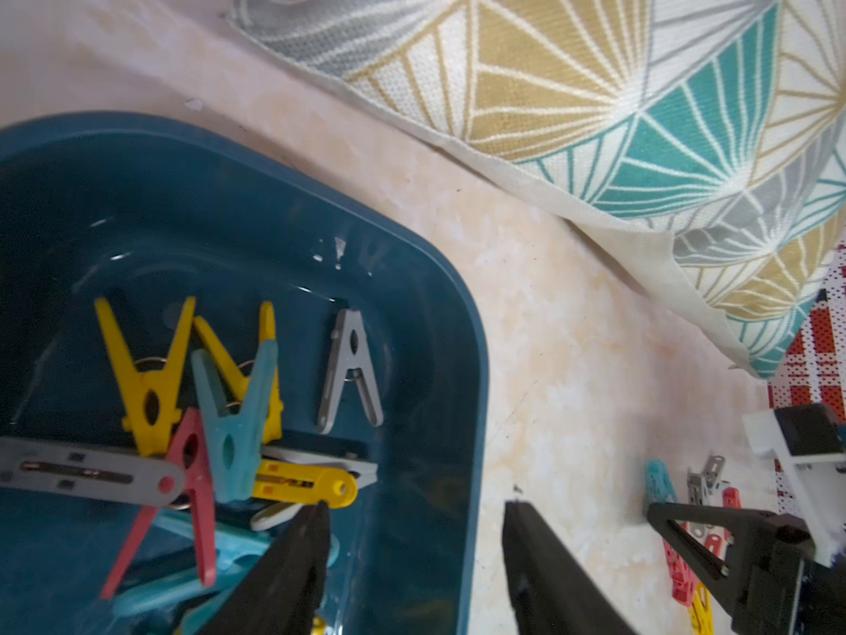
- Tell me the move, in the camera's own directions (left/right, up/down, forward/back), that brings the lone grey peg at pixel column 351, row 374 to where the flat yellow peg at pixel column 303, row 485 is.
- 1.3 centimetres to the left, 3.6 centimetres down and 3.8 centimetres back
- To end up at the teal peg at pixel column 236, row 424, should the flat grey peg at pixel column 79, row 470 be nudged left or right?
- Right
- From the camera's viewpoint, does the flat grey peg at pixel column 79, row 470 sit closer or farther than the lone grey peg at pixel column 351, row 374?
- Closer
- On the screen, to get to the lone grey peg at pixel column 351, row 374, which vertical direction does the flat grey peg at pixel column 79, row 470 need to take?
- Up
